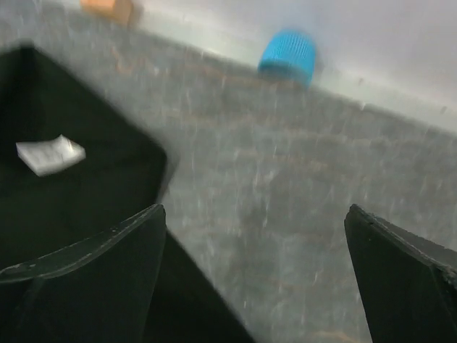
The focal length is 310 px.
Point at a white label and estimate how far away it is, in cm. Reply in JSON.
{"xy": [48, 156], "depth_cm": 22.2}
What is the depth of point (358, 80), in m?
0.27
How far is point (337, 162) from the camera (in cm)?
25.1
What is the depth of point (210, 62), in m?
0.27
